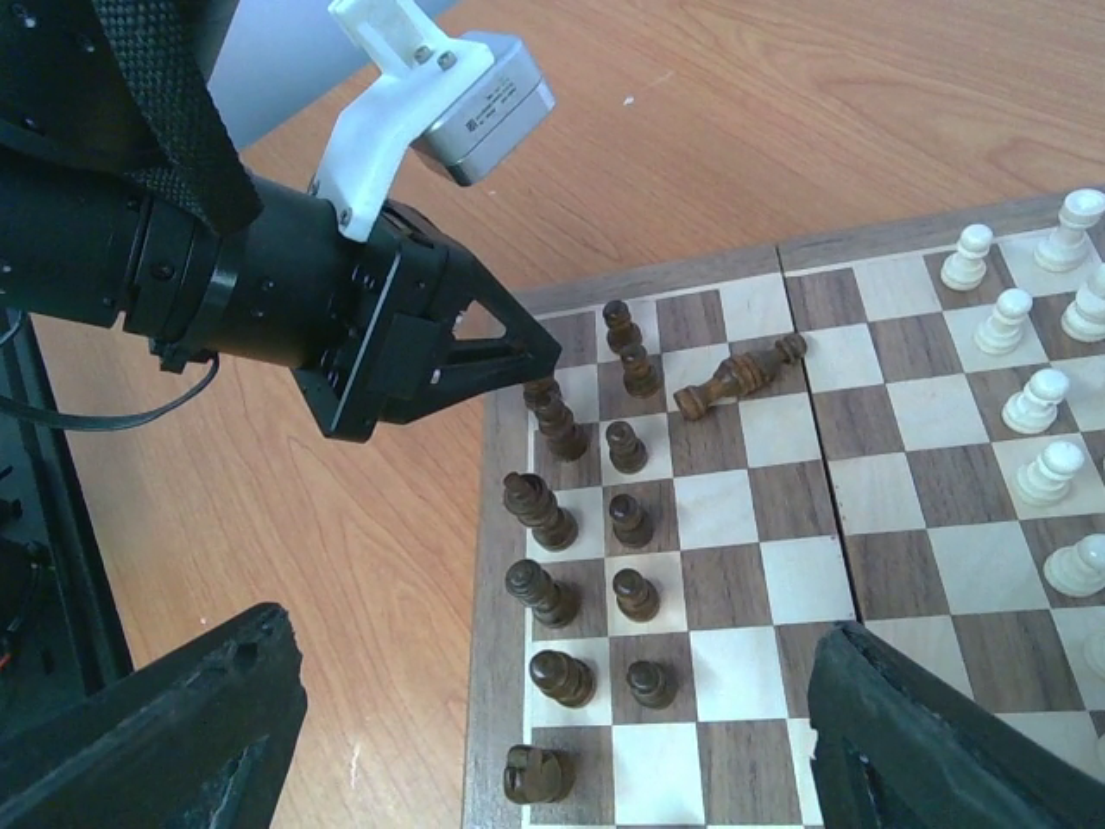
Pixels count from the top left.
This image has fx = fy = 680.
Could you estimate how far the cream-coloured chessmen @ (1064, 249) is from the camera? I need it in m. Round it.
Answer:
approx. 0.27 m
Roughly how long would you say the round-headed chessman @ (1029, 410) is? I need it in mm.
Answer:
approx. 27 mm
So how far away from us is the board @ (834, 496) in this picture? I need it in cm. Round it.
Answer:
approx. 25 cm
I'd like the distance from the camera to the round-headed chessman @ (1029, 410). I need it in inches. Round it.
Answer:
approx. 9 in
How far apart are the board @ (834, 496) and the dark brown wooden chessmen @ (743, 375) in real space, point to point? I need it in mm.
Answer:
approx. 58 mm
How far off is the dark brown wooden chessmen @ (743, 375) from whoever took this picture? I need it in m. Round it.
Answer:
approx. 0.27 m
